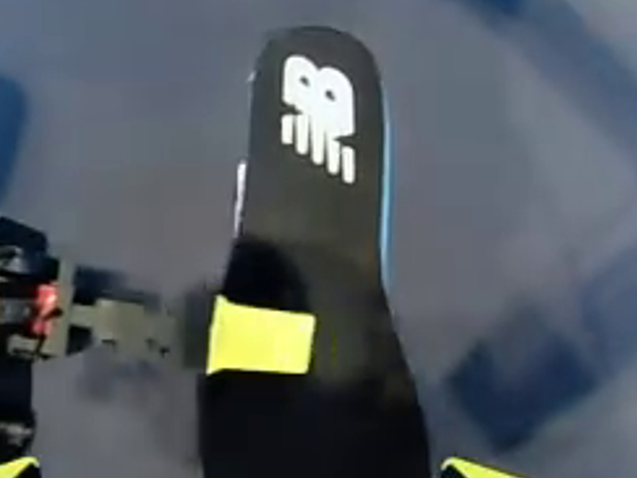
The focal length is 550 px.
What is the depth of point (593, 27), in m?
0.48
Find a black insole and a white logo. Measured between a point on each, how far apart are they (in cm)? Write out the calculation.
Black insole: pixel (314, 458), depth ≈ 19.8 cm
White logo: pixel (319, 92), depth ≈ 22.7 cm
Offset across the image ≈ 14.6 cm
Depth offset = 22.7 - 19.8 = 2.9 cm
Total distance = sqrt(offset across the image^2 + depth offset^2) = sqrt(14.6^2 + 2.9^2) = 14.9 cm
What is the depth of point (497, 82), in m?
0.48
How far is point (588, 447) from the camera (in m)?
0.43
